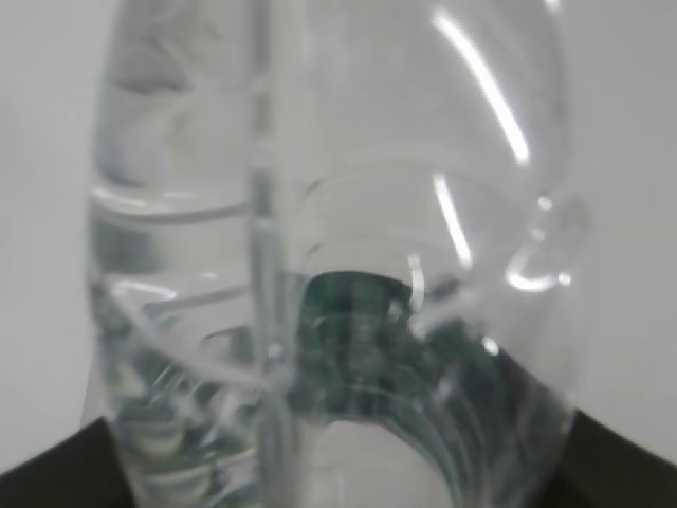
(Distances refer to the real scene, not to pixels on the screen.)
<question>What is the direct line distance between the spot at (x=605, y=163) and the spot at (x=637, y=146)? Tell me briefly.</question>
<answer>~1.9 cm</answer>
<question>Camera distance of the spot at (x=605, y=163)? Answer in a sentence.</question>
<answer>That's 32.4 cm.</answer>
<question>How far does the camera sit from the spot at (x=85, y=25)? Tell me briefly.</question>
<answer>Depth: 47.8 cm.</answer>
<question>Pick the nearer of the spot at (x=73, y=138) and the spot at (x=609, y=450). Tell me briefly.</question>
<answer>Closer: the spot at (x=609, y=450)</answer>
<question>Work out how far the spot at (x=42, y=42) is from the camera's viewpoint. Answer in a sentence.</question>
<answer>The depth is 40.8 cm.</answer>
